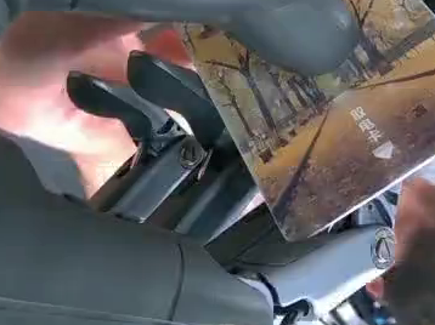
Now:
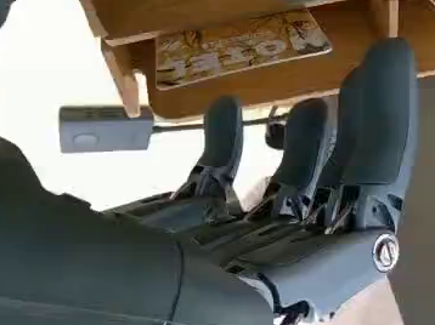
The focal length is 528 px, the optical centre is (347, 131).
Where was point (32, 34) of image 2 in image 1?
out of view
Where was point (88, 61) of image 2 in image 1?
out of view
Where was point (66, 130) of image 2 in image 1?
out of view
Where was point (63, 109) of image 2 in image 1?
out of view
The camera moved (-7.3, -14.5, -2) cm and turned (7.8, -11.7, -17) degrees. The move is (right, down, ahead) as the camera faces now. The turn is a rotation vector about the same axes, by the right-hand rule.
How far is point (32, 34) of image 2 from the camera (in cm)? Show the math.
Same point in image 1: out of view, so can't triangulate
Depth by eye ~ 33.0 cm
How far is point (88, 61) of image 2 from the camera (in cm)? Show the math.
Same point in image 1: out of view, so can't triangulate
Depth by eye ~ 36.6 cm
